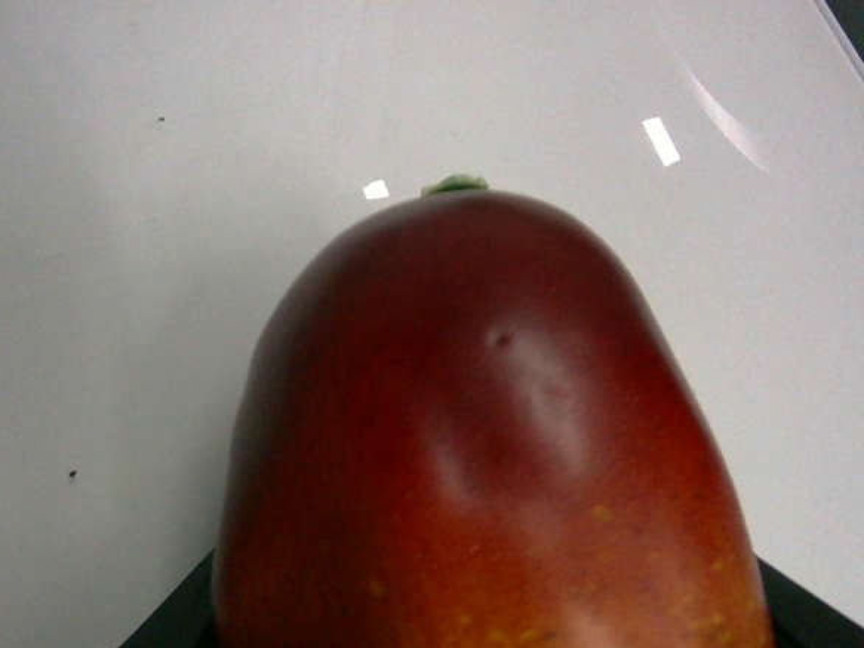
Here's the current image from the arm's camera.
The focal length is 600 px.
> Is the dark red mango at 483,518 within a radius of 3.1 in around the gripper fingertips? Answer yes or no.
Yes.
